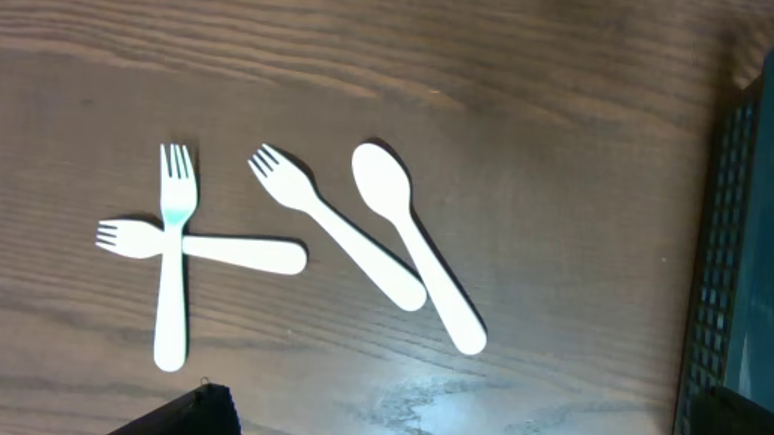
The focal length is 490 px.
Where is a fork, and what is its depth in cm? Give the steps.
Location: (177, 186)
Opposite edges: (172, 371), (179, 146)
Size in the image = √((179 - 172)² + (371 - 146)²) = 225 px
Real size ≈ 16.3 cm
Distance = focal length · real size / size in the image = 490 · 16.3 / 225 = 35.5 cm
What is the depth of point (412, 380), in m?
0.340
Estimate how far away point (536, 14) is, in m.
0.336
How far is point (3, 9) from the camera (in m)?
0.362
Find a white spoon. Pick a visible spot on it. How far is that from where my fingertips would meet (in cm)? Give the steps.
Where the fingertips would meet: pixel (450, 412), depth ≈ 9.5 cm
White spoon: pixel (384, 184), depth ≈ 33.6 cm
Ahead = object depth - fingertip depth = 33.6 - 9.5 = 24.1 cm
Right of the fingertips ≈ -4.9 cm
Down from the fingertips ≈ -7.2 cm
Total distance = √(ahead² + right² + down²) = √(24.1² + (-4.9)² + (-7.2)²) = 25.6 cm
